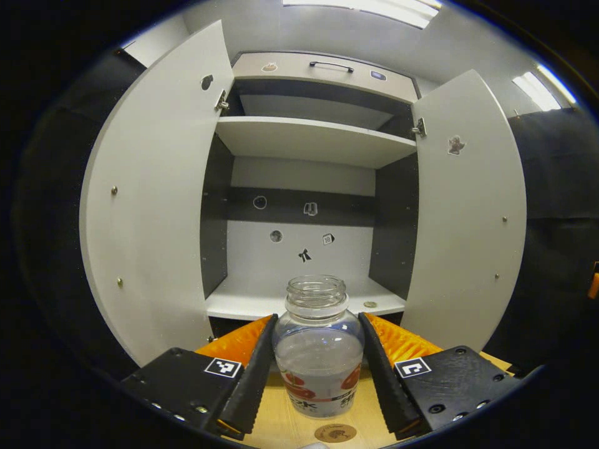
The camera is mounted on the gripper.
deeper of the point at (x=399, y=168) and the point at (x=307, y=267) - the point at (x=307, y=267)
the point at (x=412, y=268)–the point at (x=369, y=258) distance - 24.5 centimeters
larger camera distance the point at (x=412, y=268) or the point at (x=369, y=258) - the point at (x=369, y=258)
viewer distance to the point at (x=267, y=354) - 10.0 centimeters
